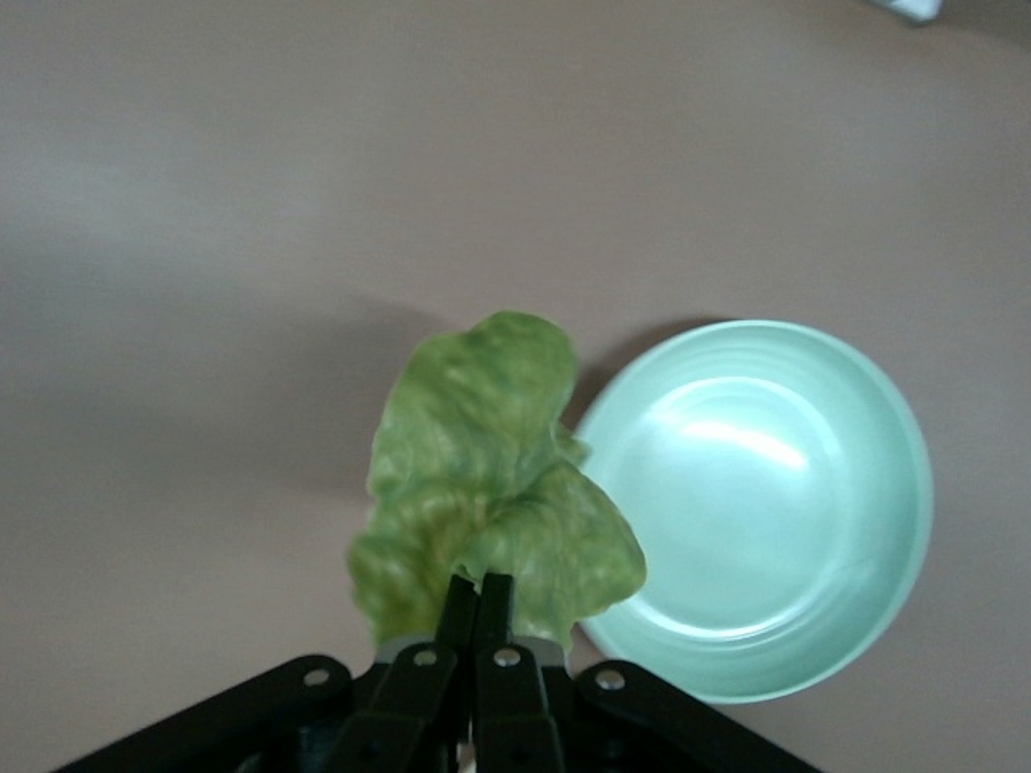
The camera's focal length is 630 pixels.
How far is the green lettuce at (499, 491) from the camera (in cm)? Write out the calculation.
Real size: about 6.4 cm
Endpoints: (355, 541), (578, 465)
Size in the image = sqrt((578 - 355)^2 + (541 - 465)^2) = 236 px
Distance = focal length * real size / size in the image = 630 * 6.4 / 236 = 17.1 cm
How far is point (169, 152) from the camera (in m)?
0.29
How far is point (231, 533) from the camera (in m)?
0.30
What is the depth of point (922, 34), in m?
0.34
